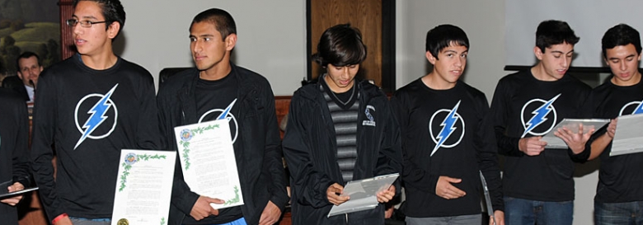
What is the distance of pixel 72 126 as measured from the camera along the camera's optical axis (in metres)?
2.80

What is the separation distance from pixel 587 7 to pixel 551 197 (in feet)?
8.96

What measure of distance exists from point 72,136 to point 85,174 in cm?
16

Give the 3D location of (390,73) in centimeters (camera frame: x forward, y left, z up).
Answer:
(914, -88, 50)

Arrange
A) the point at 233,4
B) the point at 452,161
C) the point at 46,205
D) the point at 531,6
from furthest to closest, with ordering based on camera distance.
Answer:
the point at 233,4 > the point at 531,6 > the point at 452,161 > the point at 46,205

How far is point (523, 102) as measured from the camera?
363cm

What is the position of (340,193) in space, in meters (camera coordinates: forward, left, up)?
(2.95, -0.08, -0.34)

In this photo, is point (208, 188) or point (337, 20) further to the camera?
point (337, 20)

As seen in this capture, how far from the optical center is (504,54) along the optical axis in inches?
272

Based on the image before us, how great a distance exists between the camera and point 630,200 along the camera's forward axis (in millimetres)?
3584

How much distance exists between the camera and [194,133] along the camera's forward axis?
2925mm

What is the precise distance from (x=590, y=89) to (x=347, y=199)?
153cm

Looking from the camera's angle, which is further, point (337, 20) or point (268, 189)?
point (337, 20)

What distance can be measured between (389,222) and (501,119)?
1.12m

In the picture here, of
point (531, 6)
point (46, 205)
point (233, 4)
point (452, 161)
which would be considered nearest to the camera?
point (46, 205)

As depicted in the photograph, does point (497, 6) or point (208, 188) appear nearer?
point (208, 188)

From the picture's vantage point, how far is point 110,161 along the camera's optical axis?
2.83 meters

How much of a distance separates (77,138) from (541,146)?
2.15m

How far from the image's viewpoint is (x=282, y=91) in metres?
8.60

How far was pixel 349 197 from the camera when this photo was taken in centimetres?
297

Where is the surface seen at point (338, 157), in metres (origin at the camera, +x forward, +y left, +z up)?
(3.11, -0.07, -0.19)

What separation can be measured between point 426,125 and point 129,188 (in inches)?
55.0

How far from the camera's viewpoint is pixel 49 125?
2804mm
